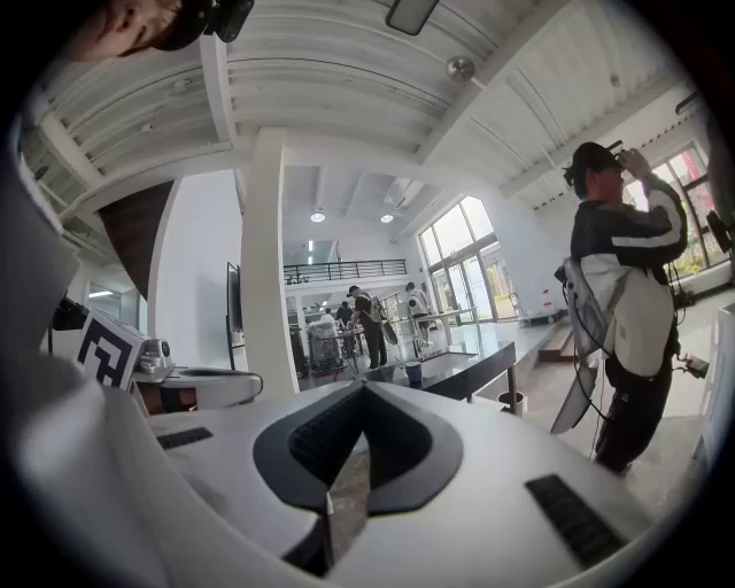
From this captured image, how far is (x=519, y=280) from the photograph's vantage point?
3.02 metres

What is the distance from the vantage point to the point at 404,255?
5747 millimetres

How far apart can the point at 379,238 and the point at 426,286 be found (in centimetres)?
220.1

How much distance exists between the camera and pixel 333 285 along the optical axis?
4.94 m

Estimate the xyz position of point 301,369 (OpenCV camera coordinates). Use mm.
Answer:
(-1102, 1264, 2613)

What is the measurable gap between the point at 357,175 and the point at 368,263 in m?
2.56

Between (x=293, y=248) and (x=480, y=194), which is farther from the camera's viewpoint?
(x=293, y=248)

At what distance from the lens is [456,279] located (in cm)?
457.3

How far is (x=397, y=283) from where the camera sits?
547.6 centimetres

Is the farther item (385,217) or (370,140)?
(385,217)

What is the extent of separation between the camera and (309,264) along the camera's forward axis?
5079mm

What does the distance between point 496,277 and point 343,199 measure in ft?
14.92

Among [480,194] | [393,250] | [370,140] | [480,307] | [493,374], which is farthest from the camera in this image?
[393,250]

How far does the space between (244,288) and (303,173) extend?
409.4 cm

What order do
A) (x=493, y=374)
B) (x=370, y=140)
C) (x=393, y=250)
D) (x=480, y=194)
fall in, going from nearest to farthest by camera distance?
(x=493, y=374) → (x=370, y=140) → (x=480, y=194) → (x=393, y=250)

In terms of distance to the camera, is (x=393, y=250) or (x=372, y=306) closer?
(x=372, y=306)

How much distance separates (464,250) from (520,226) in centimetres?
157.6

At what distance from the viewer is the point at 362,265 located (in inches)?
210.14

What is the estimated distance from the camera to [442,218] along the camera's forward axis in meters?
4.67

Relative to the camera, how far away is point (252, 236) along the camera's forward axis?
0.81 m

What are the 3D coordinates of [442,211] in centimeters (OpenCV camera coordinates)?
(211.2, -229.8, 446.6)

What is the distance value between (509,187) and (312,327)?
3.74 m

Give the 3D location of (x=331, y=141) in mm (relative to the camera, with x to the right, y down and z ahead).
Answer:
(-305, -1234, 1141)
